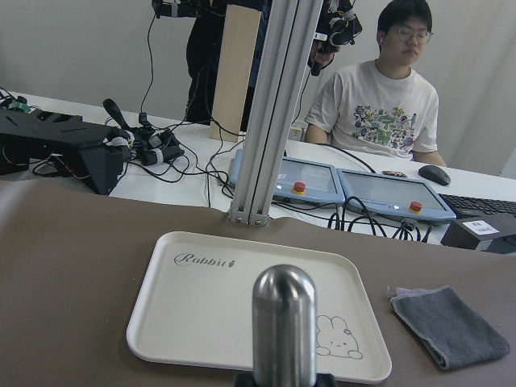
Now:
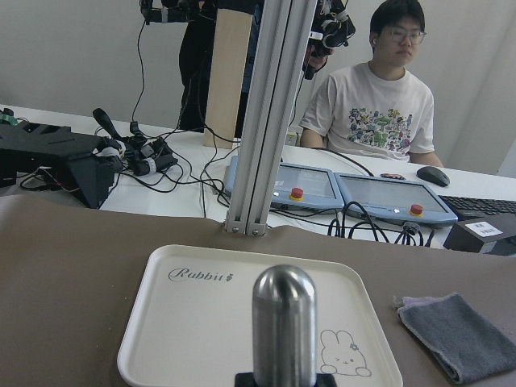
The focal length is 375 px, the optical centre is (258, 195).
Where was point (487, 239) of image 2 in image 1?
[483, 237]
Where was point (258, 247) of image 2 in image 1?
[260, 237]
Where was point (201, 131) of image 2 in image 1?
[208, 123]
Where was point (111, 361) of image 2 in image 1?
[120, 335]
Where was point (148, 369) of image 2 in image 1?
[154, 344]
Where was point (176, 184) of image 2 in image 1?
[182, 174]
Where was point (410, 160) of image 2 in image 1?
[413, 159]
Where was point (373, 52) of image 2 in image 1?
[380, 50]
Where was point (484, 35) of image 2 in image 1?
[492, 35]
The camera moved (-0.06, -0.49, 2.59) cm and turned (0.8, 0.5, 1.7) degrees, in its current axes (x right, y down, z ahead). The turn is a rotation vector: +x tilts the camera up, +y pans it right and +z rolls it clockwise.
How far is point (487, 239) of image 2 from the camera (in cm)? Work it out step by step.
Match in image 1: (483, 237)
Lens distortion: small
Without the rotation = (483, 237) rotated by (-0.8, -0.5, -1.7) degrees = (480, 235)
Parallax in x = 480 − 487 = -7 px, too small to triangulate
Depth ≈ 83.8 cm
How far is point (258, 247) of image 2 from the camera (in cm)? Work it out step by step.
Match in image 1: (260, 237)
Lens distortion: small
Without the rotation = (260, 237) rotated by (-0.8, -0.5, -1.7) degrees = (258, 242)
Parallax in y = 242 − 247 = -5 px, too small to triangulate
Depth ≈ 59.0 cm
